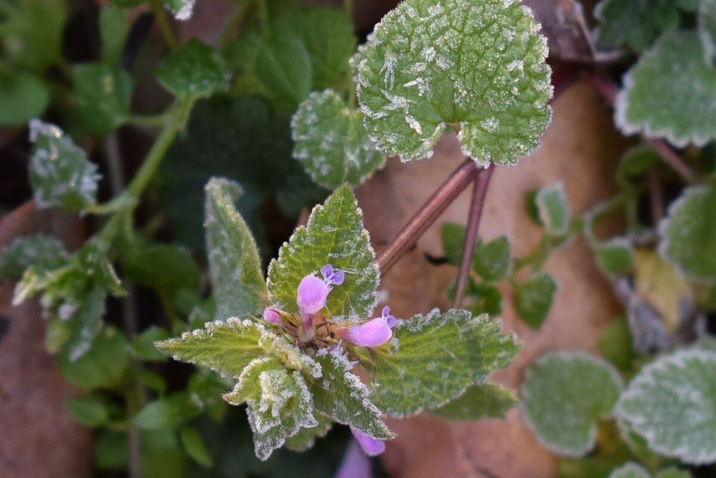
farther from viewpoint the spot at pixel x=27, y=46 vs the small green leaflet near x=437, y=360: the spot at pixel x=27, y=46
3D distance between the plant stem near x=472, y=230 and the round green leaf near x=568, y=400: 4.6 centimeters
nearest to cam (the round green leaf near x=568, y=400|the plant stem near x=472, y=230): the plant stem
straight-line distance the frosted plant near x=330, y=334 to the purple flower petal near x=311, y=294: 0.9 centimeters
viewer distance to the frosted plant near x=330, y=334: 11.7 centimeters
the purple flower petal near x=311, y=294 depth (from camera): 11.0 centimeters
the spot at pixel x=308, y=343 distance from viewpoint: 11.7 centimeters
